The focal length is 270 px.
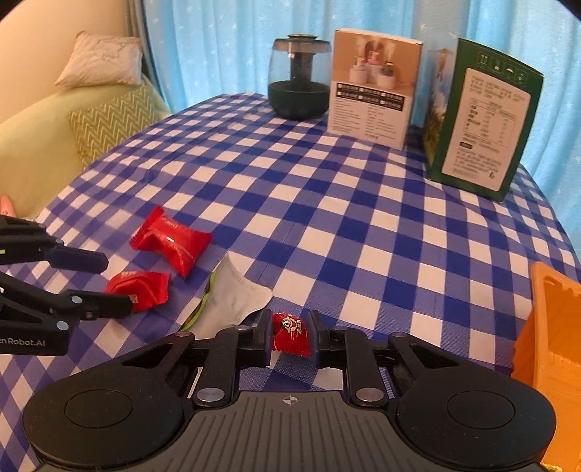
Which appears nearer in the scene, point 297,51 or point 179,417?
point 179,417

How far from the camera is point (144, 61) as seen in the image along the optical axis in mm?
992

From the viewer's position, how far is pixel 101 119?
854mm

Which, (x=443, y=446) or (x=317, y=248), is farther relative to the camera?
(x=317, y=248)

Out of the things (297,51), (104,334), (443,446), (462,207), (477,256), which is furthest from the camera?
(297,51)

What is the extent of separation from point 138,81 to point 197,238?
1263mm

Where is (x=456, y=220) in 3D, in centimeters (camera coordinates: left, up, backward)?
(-19.5, 3.6, -27.3)

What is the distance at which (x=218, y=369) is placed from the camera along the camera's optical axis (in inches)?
2.66

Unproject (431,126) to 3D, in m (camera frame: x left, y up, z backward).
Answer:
(-0.212, 0.187, -0.335)

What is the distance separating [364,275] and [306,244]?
0.061 m

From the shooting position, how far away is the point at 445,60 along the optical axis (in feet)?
0.815

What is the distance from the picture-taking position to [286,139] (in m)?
0.407

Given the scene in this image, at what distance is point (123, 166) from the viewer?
36.6 centimetres

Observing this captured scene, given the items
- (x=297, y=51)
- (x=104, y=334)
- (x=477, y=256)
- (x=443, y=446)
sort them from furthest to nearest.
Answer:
(x=297, y=51)
(x=477, y=256)
(x=104, y=334)
(x=443, y=446)

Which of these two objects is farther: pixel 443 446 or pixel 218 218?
pixel 218 218

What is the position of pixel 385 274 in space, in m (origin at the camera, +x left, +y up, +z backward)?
(-0.084, -0.020, -0.227)

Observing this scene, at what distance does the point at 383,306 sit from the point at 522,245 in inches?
8.71

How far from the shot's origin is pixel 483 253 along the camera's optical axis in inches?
9.39

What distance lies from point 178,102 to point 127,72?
13.20 inches

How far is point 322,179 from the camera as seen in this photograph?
322 mm

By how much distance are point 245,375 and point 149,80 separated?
149.2 centimetres

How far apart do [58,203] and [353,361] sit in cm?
45.6

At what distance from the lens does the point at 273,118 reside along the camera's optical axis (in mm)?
480
